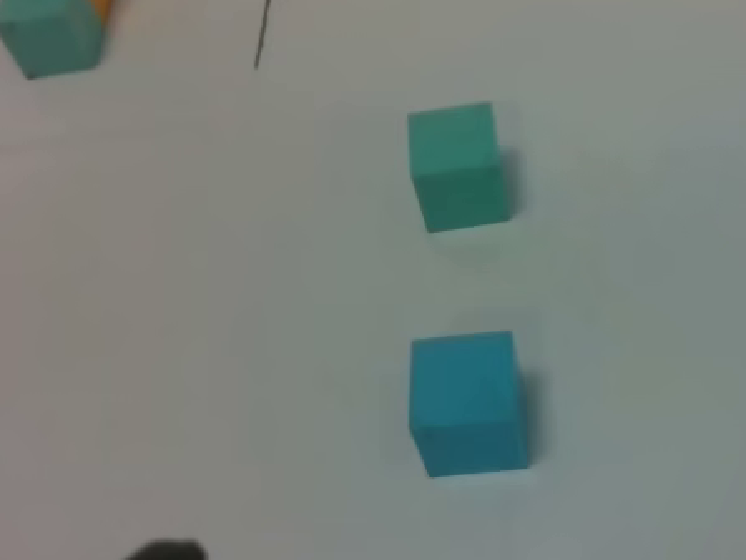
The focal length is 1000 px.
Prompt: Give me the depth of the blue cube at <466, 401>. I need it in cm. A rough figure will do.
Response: approx. 37 centimeters

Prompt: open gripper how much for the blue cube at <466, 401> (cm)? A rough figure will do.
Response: approx. 4 centimeters

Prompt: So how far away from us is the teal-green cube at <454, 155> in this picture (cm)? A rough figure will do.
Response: approx. 46 centimeters

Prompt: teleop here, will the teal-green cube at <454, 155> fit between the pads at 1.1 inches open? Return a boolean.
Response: false

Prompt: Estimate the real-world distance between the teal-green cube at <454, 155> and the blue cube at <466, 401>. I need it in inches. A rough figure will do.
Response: approx. 5 inches

